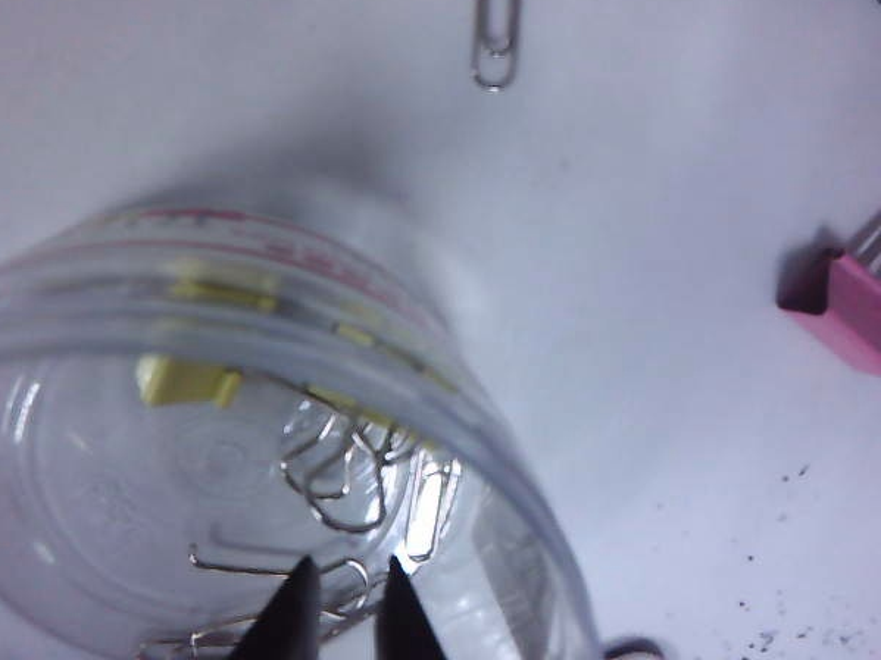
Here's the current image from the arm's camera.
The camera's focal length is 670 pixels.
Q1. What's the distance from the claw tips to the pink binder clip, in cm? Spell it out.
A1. eleven centimetres

